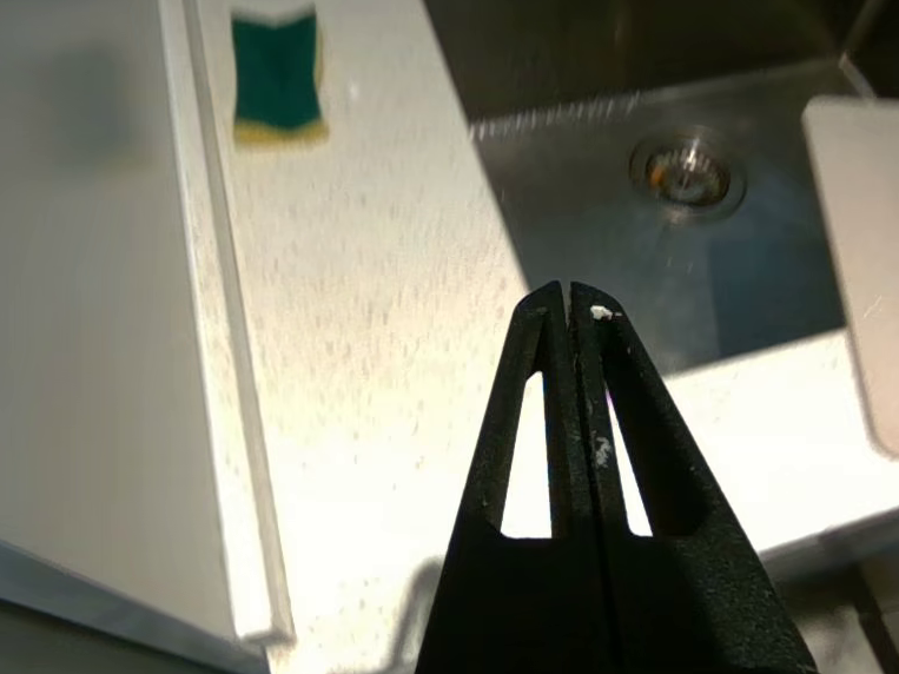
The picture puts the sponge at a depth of 48.4 cm.
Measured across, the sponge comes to 5.0 cm.
